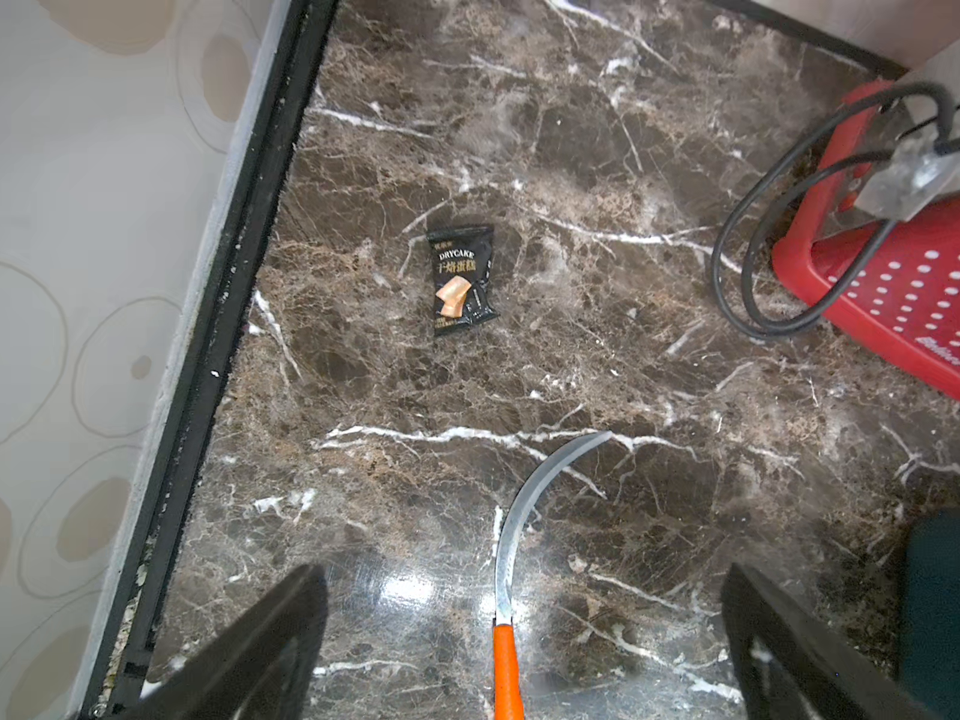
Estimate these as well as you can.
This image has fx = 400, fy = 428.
**Please report the distance between the fingertips and the small black snack packet at 464,246. Use a full sentence.**
The gap between the jaw tips and the small black snack packet at 464,246 is about 25.5 cm.

**How much does the wrist need to advance for the fingertips to be even with the orange sickle handle at 507,696? Use a full sentence.**
In the pointing direction, the distance still to close between the jaws and the orange sickle handle at 507,696 is 10.6 cm.

**With 10 cm more along my pointing direction, would I still be short of the blade at 579,446? Answer yes or no.**
Yes

